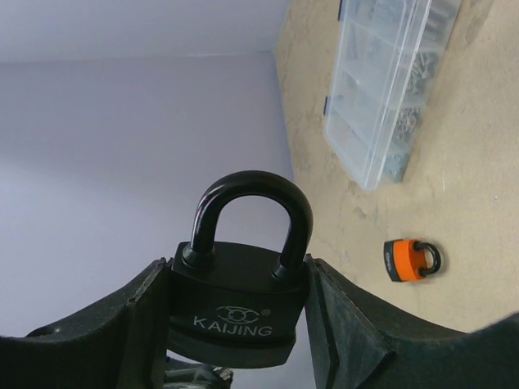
Which is nearest the camera out of the black padlock @ (240, 282) and the small orange padlock @ (408, 268)?
the black padlock

What's the black padlock @ (240, 282)'s width?
roughly 1.9 inches

